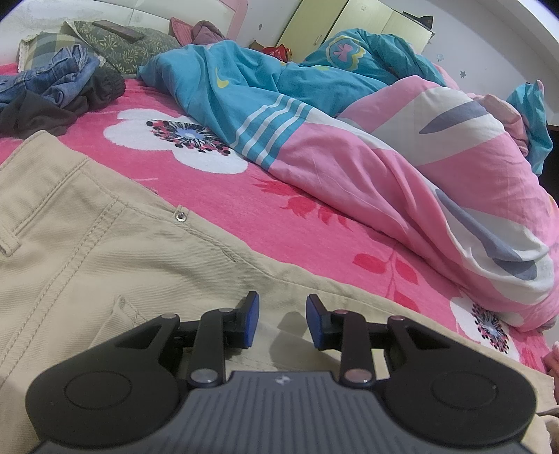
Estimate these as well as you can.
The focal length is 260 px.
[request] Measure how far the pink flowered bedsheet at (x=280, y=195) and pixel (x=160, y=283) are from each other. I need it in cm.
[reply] I'd say 24.5 centimeters.
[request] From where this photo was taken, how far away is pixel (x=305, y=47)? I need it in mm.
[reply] Depth: 1624 millimeters.
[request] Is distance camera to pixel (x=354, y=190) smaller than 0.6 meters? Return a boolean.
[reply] true
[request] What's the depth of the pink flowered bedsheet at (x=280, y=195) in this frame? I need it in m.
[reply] Roughly 0.348 meters.
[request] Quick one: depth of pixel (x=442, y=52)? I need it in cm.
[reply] About 163.7 centimeters from the camera.
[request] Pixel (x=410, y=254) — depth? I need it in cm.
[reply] Looks like 39.5 centimeters.
